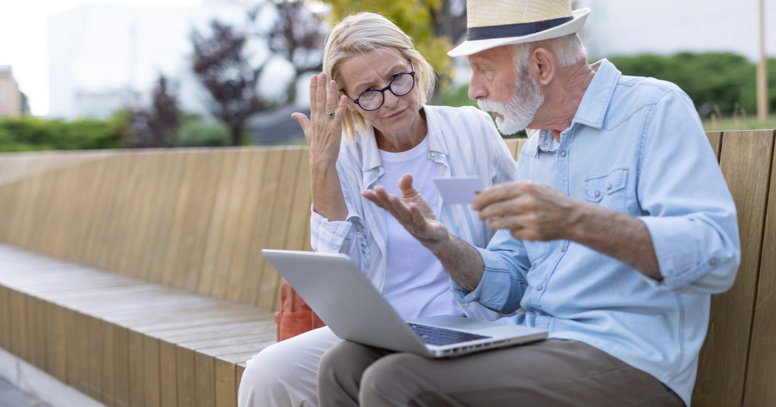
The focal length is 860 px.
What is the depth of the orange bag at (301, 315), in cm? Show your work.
Opposite edges: (283, 279), (283, 340)
Real size ≈ 21.0 cm
Apparent size = 340 − 279 = 61 px
Depth = focal length × real size / apparent size = 860 × 21.0 / 61 = 296.1 cm
